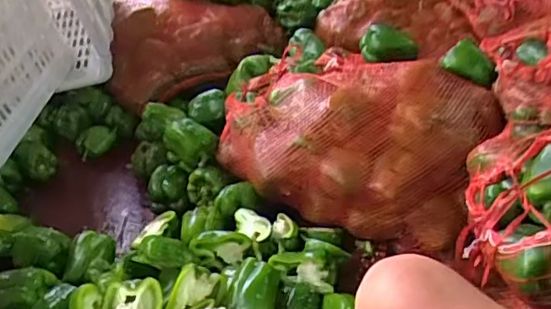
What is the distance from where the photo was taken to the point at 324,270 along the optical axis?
754mm

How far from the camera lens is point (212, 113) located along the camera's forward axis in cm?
110.4

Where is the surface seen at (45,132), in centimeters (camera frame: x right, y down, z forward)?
(-46.4, -4.5, 113.3)

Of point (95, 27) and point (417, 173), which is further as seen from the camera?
point (95, 27)

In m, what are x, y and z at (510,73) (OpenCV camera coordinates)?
(0.374, -0.130, 0.898)

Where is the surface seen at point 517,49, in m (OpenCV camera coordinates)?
(0.408, -0.177, 0.948)

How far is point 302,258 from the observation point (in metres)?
0.774

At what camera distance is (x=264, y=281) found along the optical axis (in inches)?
28.34

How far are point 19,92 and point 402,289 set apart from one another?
2.795ft

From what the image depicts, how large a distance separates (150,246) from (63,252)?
16.2 cm

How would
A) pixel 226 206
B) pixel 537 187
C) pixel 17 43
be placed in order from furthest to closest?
pixel 17 43
pixel 226 206
pixel 537 187

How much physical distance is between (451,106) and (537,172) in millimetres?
268

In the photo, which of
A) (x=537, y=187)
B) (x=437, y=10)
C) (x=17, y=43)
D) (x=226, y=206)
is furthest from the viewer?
(x=437, y=10)

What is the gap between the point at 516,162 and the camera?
0.695 metres

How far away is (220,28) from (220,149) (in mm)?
506

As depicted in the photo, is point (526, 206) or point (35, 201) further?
point (35, 201)

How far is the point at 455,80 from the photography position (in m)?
0.945

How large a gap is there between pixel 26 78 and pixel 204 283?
2.008 ft

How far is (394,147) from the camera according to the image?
0.832 metres

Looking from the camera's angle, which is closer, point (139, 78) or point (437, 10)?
point (139, 78)

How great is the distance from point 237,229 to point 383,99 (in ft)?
1.013

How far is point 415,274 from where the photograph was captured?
0.503 metres

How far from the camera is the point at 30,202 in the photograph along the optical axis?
41.16 inches
